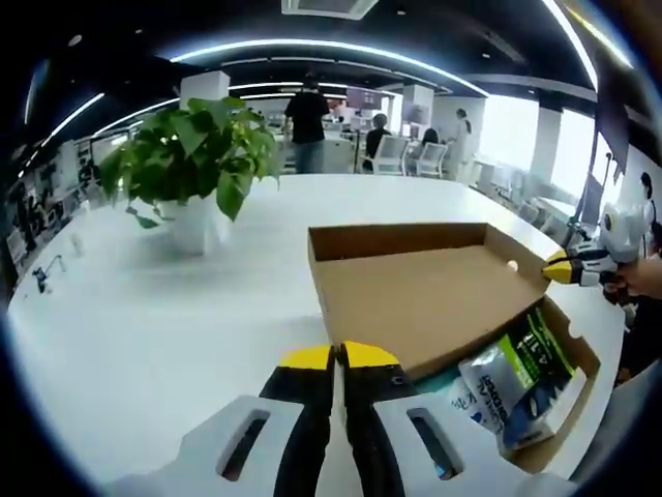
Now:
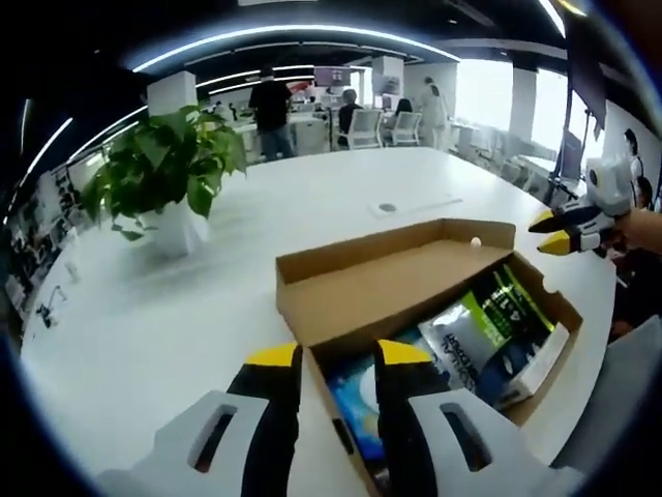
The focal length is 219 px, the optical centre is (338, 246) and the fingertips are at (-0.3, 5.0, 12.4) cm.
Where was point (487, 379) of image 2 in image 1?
[514, 420]
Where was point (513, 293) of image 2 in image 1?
[542, 337]
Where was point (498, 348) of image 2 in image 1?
[526, 390]
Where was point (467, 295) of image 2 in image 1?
[502, 338]
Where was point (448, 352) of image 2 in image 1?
[483, 394]
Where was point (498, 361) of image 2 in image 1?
[525, 403]
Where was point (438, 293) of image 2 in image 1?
[477, 333]
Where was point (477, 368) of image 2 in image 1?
[507, 409]
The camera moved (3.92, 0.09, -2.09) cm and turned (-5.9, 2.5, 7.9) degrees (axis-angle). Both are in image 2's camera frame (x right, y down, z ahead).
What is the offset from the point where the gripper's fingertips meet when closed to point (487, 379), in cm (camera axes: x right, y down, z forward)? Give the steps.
In image 1: (514, 420)
Lens distortion: too large to triangulate
Estimated depth ~ 14.6 cm
Right of the camera ~ 14.4 cm
Down from the camera ~ 12.9 cm
Offset = (right, down, depth) - fingertips = (14.4, 12.9, 14.6) - (-0.3, 5.0, 12.4) = (14.7, 7.9, 2.2) cm
Between the fingers? no
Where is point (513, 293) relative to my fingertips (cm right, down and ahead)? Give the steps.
In image 1: (542, 337)
Lens distortion: too large to triangulate
Estimated depth ~ 20.4 cm
Right of the camera ~ 21.8 cm
Down from the camera ~ 5.8 cm
Offset = (right, down, depth) - fingertips = (21.8, 5.8, 20.4) - (-0.3, 5.0, 12.4) = (22.1, 0.8, 8.0) cm
Between the fingers? no
